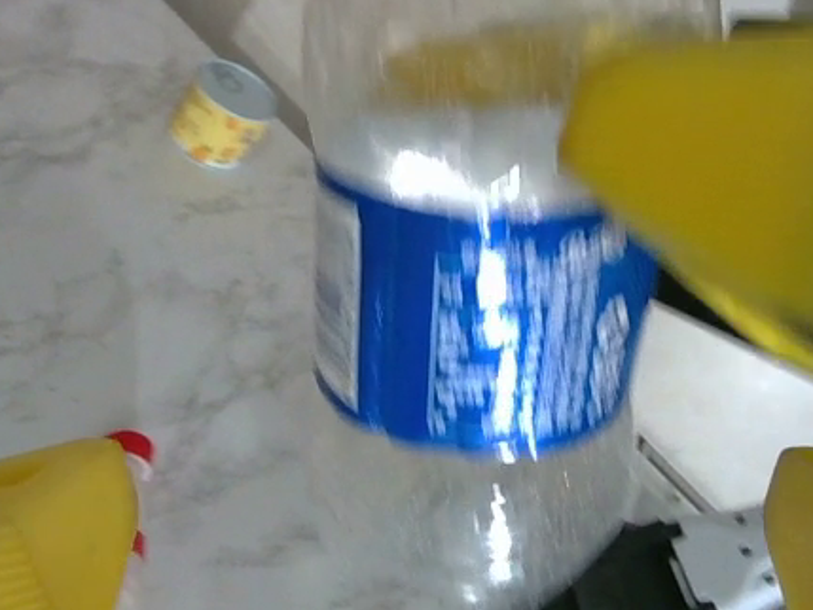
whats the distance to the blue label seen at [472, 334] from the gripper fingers It measures 0.021 meters.
